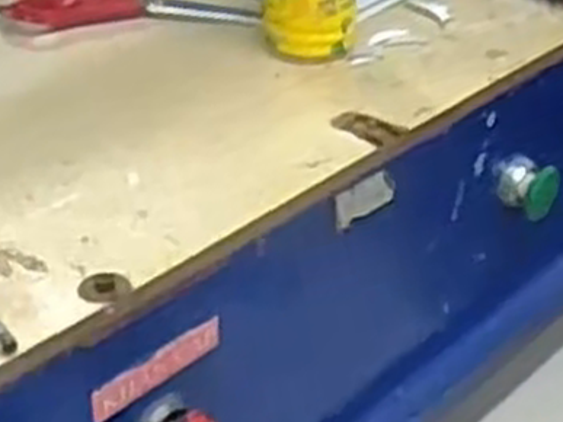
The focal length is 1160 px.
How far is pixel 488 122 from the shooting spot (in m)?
0.72

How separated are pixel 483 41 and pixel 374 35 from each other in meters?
0.08

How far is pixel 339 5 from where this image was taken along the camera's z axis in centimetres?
74.8

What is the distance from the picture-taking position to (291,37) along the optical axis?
76.6 cm

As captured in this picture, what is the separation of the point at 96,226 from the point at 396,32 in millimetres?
299

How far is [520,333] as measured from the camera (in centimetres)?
87.3

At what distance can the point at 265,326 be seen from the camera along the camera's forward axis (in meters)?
0.62

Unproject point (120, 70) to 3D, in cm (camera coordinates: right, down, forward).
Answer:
(-10.3, -8.9, 75.7)

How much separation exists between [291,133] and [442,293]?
161 millimetres

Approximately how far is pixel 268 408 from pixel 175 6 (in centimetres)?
31.9

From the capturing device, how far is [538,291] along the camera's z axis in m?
0.88

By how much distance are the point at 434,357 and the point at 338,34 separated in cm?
22.6

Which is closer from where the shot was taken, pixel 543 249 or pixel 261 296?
pixel 261 296

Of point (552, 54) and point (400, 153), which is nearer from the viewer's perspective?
point (400, 153)

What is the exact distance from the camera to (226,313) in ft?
1.94

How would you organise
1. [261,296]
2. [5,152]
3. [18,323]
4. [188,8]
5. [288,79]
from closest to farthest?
1. [18,323]
2. [261,296]
3. [5,152]
4. [288,79]
5. [188,8]

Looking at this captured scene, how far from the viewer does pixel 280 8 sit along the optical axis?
2.480 feet

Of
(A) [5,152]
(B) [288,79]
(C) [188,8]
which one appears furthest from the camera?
(C) [188,8]

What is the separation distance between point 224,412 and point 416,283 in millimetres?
177

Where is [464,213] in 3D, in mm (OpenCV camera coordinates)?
(119, 1, 747)

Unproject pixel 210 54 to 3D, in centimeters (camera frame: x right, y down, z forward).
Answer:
(-4.7, -10.3, 77.9)

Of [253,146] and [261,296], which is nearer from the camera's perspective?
[261,296]

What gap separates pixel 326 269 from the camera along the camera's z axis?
640 millimetres
